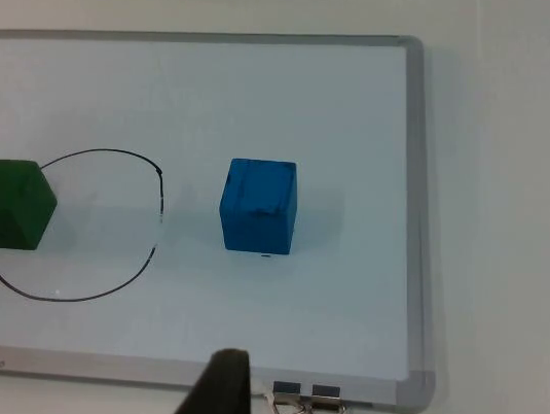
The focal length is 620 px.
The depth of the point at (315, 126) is 0.553 m.
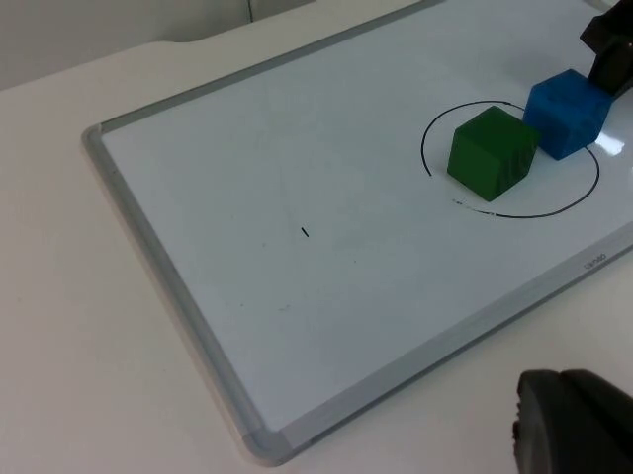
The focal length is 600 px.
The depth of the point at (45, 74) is 0.678 m.
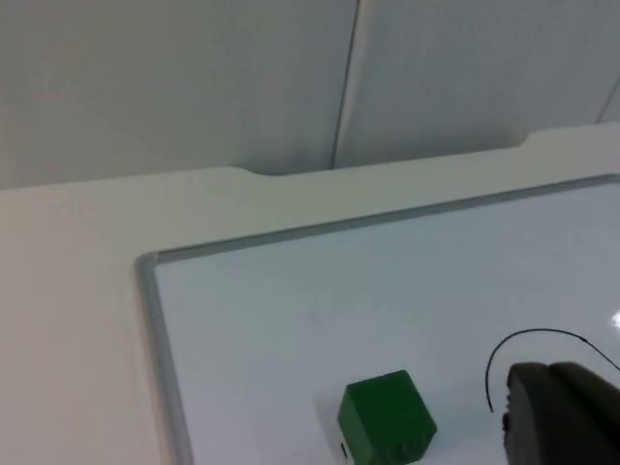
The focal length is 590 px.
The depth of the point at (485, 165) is 0.732 m.
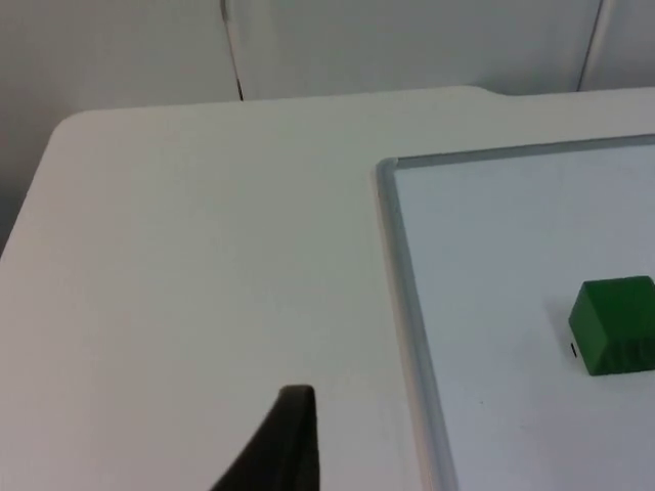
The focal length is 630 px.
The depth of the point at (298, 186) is 0.612 m.
